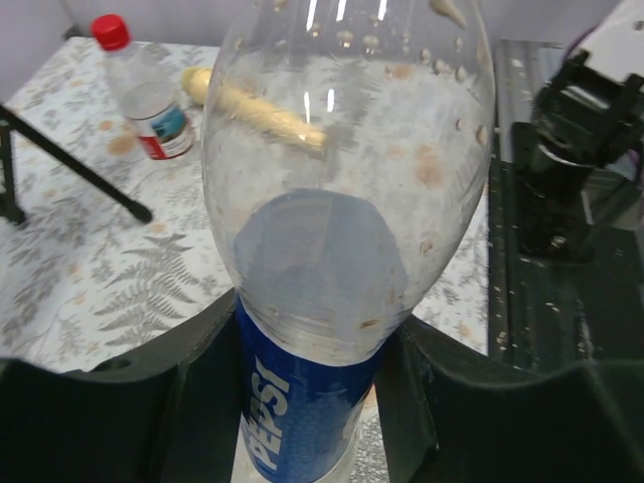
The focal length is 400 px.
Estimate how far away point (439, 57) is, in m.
0.065
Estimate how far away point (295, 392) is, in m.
0.100
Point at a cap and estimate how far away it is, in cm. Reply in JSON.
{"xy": [111, 30], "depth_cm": 35.4}
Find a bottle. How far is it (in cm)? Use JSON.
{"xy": [146, 98], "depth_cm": 40.8}
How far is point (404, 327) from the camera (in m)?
0.100
